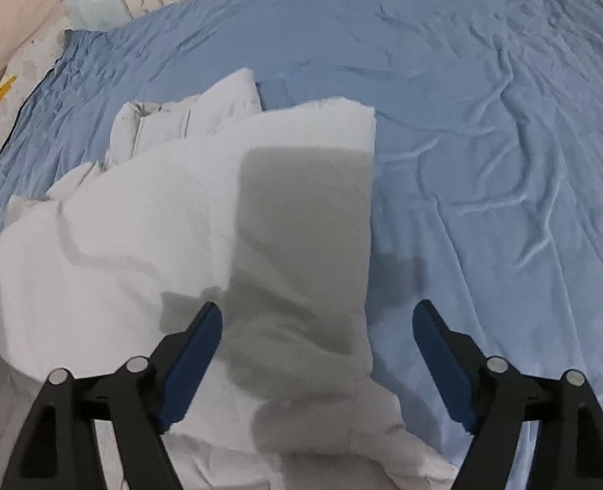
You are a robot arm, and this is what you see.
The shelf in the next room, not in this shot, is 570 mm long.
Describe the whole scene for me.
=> A folded or bunched white cloth item lies on a wrinkled blue sheet, with shadows falling across it. Two dark gripper fingers with blue pads come in from the bottom corners. Some pale patterned fabric shows at the top left.
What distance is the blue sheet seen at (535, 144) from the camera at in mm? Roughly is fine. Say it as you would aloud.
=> two hundred thirty-seven millimetres
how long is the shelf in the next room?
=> 570 mm
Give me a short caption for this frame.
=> Gripper over folded white fabric
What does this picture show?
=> A two-fingered gripper is held open above a piece of white fabric lying on a wrinkled blue sheet.
